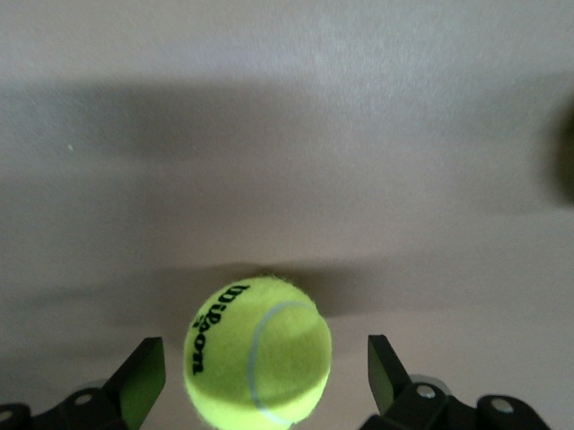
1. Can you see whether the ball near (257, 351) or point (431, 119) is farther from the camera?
Point (431, 119)
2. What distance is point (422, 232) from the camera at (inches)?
7.2in
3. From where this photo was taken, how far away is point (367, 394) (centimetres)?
21.5cm
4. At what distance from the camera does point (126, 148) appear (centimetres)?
15.7cm
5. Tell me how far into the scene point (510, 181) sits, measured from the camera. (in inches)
6.9in
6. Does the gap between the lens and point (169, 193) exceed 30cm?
No
